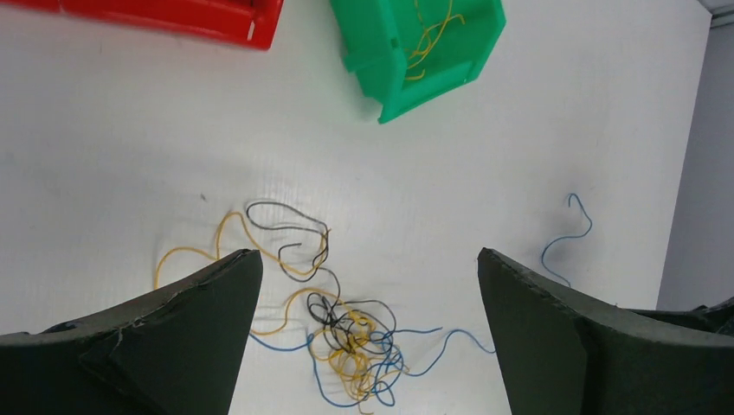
Estimate depth: pixel column 452, row 373.
(A) 4.6 centimetres
(B) 44.2 centimetres
(C) 9.8 centimetres
(D) 20.8 centimetres
B

camera to pixel column 257, row 353 distance pls
(A) 92.1 centimetres
(B) 64.8 centimetres
(C) 32.0 centimetres
(D) 45.5 centimetres
C

Depth order question: does pixel column 473, row 325 come after pixel column 714, row 297 going away from the camera?
(A) Yes
(B) No
B

